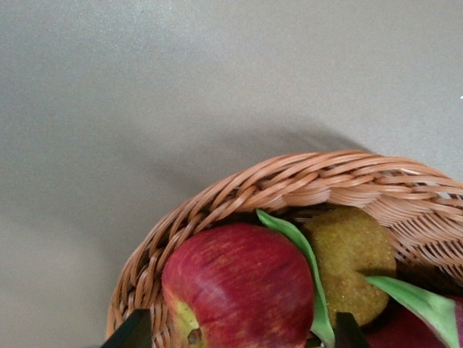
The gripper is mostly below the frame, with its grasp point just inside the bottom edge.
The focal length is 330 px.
> Compute the distance along the gripper's forward axis from the finger tips to the brownish kiwi-like fruit. (in millimeters) No need to be exact.
10
> Work out how far the gripper fingertips are from the apple. (in millimeters) No need to be exact.
42
> how much do we shift the wrist sideways to center the fingers on the brownish kiwi-like fruit
(in millimeters) No need to be exact. Positive means right.
55
> How far do you have to raise or lower the gripper, in its own frame, to point straight at the brownish kiwi-like fruit (millimeters)? No need to be exact. Count up as positive.
39
